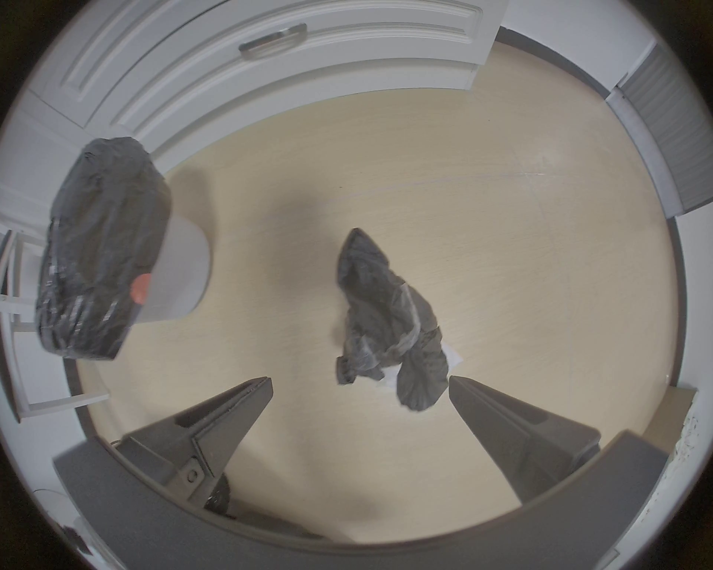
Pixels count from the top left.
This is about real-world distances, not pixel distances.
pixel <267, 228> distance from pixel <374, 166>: 19.9 cm
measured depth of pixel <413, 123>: 28.9 cm
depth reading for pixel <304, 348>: 25.8 cm
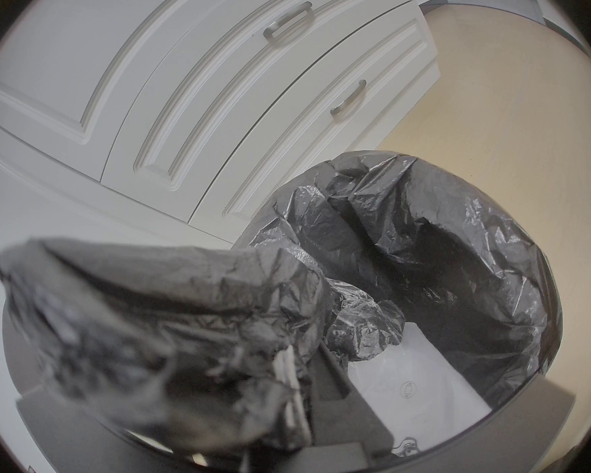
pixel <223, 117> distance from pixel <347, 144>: 26.3 cm
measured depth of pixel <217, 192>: 30.6 cm
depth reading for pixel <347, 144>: 36.0 cm
